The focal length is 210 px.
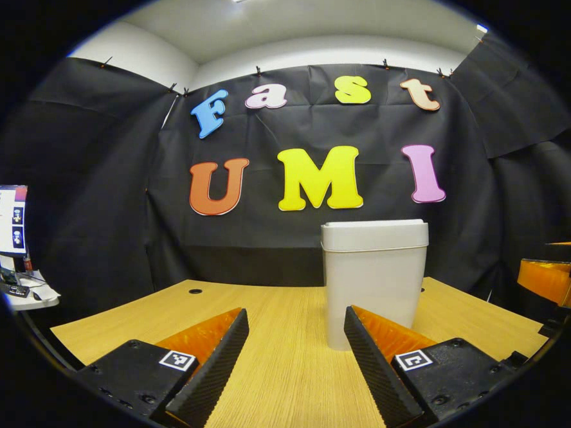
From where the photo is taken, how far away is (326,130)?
836 millimetres

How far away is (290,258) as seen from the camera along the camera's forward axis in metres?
0.735

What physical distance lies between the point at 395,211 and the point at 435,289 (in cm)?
38.0

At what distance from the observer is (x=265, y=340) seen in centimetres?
34.6

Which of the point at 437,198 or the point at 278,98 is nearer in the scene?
the point at 437,198

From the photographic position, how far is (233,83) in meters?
0.990

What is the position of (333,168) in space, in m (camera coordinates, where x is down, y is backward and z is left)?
(-0.210, -0.795, -0.190)

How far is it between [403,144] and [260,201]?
0.688 m

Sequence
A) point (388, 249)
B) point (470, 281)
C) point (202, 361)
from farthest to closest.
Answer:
1. point (470, 281)
2. point (388, 249)
3. point (202, 361)

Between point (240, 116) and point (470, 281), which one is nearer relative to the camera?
point (470, 281)

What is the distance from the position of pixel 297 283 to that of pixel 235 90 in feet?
3.912

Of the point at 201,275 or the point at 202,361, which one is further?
the point at 201,275

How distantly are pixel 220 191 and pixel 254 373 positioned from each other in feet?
2.486

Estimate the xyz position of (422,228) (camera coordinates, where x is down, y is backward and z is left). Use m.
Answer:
(0.022, -0.264, -0.210)

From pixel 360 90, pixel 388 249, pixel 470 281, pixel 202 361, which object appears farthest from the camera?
pixel 360 90

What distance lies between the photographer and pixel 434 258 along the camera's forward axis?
66.2 centimetres

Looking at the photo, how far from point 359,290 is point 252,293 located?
0.462 m

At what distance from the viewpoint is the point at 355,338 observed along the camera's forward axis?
0.342 feet

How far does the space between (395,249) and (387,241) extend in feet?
0.065

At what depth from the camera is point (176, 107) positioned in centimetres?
100.9

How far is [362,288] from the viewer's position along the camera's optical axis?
27.7 cm

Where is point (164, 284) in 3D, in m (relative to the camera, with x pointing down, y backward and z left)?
(0.364, -0.801, 0.581)

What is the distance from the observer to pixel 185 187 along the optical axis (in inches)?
34.41
